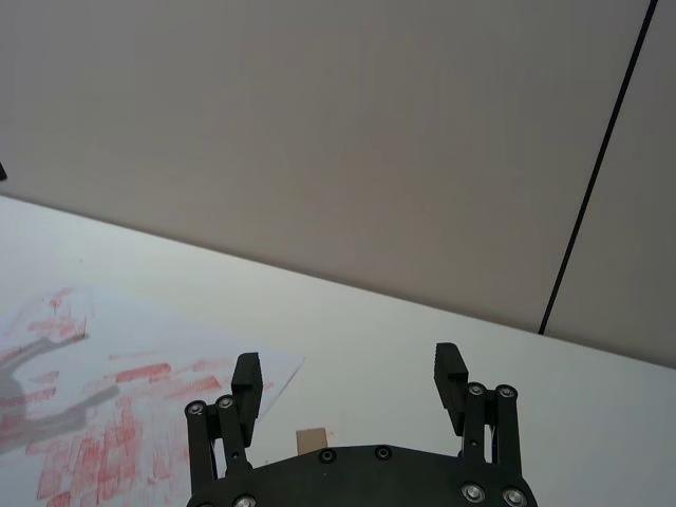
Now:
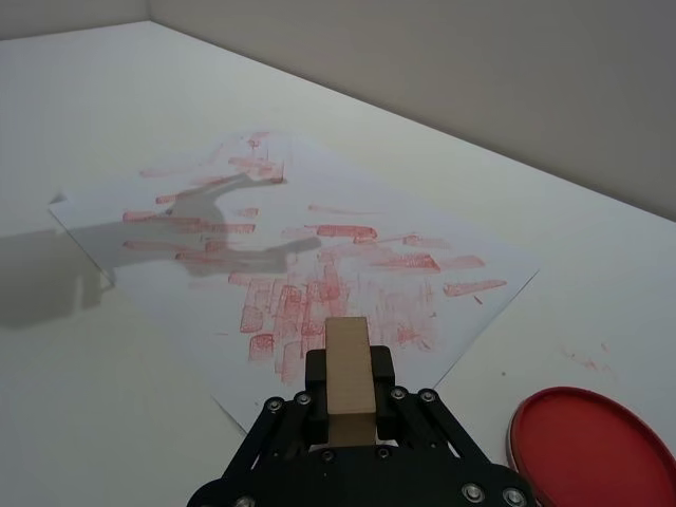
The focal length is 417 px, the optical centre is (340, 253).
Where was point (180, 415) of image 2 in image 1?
out of view
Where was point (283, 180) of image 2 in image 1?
[85, 335]
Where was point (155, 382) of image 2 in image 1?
out of view
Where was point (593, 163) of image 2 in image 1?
[340, 266]
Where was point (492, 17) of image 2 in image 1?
[243, 174]
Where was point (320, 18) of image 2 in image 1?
[112, 176]
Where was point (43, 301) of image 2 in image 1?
out of view
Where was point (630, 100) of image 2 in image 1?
[345, 224]
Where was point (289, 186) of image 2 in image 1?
[91, 340]
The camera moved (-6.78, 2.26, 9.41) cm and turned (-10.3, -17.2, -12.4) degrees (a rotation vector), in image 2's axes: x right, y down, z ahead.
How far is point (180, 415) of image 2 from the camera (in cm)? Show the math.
Match in image 1: out of view, so can't triangulate
Depth ≈ 18.1 cm
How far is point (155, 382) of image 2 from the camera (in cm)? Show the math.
Match in image 1: out of view, so can't triangulate
Depth ≈ 19.3 cm
